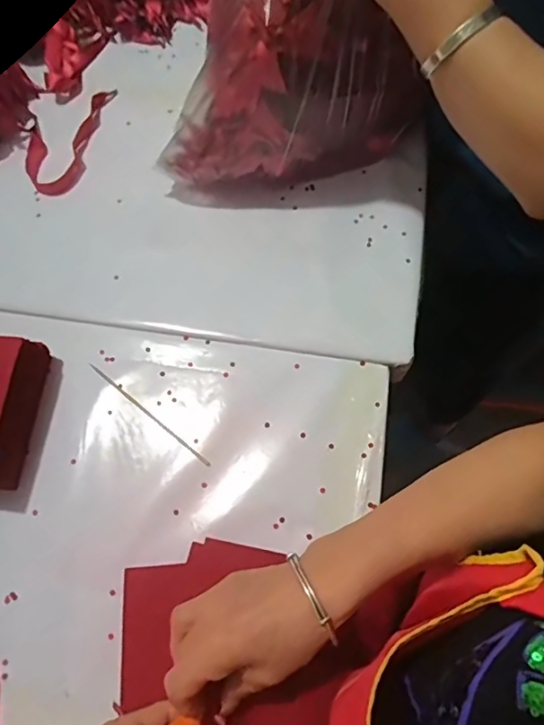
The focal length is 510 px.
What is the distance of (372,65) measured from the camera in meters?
0.473

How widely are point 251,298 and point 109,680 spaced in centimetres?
37.9

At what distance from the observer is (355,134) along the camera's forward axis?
536mm

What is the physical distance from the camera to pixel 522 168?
1.247 ft

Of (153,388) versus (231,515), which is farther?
(153,388)

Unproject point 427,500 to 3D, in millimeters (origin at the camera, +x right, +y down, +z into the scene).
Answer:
(101, 90, 330)

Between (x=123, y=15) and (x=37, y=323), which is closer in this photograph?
(x=37, y=323)

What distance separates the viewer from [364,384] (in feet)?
1.698

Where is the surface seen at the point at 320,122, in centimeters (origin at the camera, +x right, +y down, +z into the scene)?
(4.9, -24.3, 51.4)

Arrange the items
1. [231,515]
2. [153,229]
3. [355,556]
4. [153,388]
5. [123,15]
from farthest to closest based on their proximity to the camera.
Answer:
[123,15] > [153,229] > [153,388] > [231,515] > [355,556]

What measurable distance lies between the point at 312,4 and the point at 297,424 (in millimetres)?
361

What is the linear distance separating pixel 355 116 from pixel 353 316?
0.202 m

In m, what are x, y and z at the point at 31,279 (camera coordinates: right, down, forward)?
(-0.268, -0.093, 0.566)

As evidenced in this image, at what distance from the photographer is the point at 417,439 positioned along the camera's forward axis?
1340 millimetres

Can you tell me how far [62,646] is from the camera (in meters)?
0.447

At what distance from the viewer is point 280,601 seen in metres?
0.310

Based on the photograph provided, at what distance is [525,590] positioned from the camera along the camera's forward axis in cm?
21.4

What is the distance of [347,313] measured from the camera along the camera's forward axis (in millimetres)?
536

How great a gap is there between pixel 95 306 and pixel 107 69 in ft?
1.145

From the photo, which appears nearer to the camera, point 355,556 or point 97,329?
point 355,556

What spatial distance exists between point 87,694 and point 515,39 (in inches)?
23.80

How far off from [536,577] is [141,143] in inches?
24.38

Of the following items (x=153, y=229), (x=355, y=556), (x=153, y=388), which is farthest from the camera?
(x=153, y=229)
